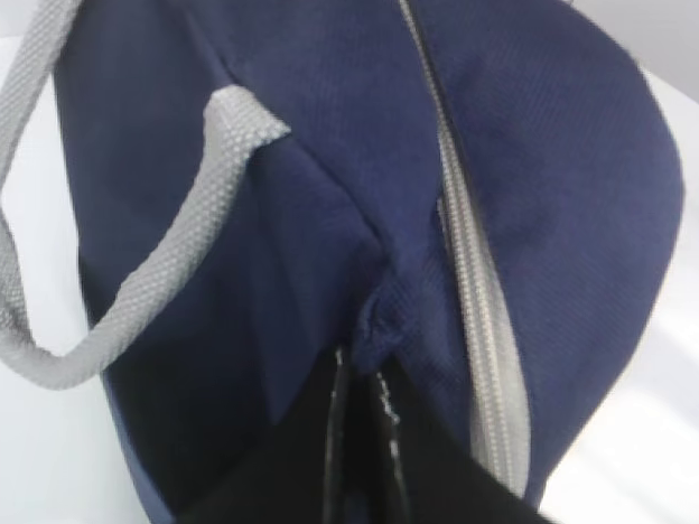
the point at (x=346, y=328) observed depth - 110 mm
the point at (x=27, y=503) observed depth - 239 mm
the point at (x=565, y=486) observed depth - 307 mm
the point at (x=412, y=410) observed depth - 91 mm
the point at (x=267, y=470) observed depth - 74 mm
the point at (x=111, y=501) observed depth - 248 mm
